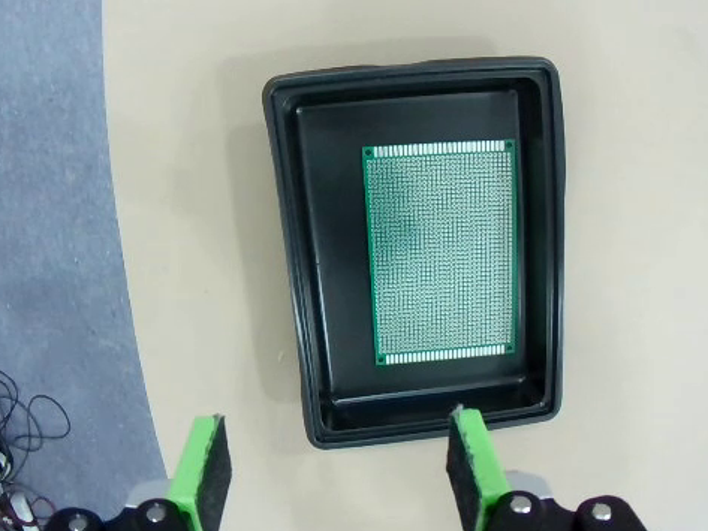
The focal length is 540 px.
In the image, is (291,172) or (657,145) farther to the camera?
(657,145)

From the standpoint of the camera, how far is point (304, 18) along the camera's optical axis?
25.2 cm

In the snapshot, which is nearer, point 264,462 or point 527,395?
point 527,395

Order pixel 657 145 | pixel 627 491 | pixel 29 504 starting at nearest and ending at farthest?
pixel 657 145 → pixel 627 491 → pixel 29 504

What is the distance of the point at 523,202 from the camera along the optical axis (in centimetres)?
27.5

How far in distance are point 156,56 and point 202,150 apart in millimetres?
57

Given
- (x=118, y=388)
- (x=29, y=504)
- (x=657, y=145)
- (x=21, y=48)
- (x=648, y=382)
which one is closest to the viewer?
(x=657, y=145)

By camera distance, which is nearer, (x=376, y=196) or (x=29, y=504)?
(x=376, y=196)

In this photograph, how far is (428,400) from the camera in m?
0.30

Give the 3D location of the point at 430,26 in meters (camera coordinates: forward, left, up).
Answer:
(0.255, -0.039, 0.122)

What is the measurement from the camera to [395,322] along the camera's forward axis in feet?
0.96

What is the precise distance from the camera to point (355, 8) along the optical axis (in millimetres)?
251

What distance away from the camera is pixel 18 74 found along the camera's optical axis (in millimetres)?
1027

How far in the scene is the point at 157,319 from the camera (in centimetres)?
29.0

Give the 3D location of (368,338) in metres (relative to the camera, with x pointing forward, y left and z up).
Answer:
(0.293, -0.008, -0.040)

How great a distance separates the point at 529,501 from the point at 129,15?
0.28 meters

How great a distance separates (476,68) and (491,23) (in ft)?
0.15

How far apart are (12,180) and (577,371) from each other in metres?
1.25

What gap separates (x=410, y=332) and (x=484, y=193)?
0.279ft

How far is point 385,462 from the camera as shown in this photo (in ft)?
1.05

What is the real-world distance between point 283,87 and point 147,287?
0.14 metres

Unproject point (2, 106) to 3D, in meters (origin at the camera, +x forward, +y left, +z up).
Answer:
(1.043, 0.825, 0.377)

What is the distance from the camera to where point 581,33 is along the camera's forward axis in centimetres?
25.7
